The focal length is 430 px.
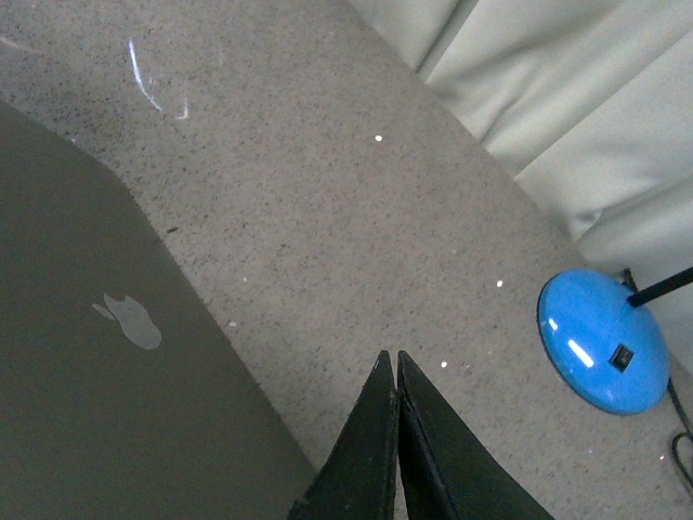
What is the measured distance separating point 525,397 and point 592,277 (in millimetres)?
151

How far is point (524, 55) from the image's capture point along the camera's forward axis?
1.447ft

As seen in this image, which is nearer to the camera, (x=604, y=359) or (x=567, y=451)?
(x=567, y=451)

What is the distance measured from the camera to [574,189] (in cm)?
43.0

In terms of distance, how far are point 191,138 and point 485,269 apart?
0.289m

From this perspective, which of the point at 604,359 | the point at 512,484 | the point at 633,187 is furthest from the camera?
the point at 633,187

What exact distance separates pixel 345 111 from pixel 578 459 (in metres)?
0.381

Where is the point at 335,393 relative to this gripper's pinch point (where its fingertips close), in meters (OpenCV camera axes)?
(-0.016, 0.067, 0.199)

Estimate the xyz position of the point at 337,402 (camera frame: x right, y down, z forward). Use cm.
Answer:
(-0.7, 9.4, 29.7)

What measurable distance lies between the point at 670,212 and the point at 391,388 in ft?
1.387

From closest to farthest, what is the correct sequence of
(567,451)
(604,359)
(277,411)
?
(277,411), (567,451), (604,359)

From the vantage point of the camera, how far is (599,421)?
14.24 inches

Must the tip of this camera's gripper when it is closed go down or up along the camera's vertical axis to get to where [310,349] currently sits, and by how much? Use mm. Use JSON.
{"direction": "down", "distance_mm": 38}

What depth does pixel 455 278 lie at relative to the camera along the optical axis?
15.22 inches

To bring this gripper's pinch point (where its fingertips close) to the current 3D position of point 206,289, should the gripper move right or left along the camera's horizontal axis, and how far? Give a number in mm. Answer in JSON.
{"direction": "left", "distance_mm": 108}

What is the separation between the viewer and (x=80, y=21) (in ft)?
1.274

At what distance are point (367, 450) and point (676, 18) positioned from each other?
44.1 centimetres

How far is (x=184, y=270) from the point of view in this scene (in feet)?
1.009

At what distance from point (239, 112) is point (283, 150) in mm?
56

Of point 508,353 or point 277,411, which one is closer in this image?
point 277,411

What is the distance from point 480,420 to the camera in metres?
0.326

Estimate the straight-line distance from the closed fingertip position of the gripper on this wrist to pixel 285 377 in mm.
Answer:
207

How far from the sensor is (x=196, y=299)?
29.6cm

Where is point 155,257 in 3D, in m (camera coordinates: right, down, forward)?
(-0.131, -0.006, 0.294)

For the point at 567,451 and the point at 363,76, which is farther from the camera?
the point at 363,76

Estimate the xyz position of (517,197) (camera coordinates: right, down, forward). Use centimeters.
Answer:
(18.6, -7.4, 47.1)

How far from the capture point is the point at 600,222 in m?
0.437
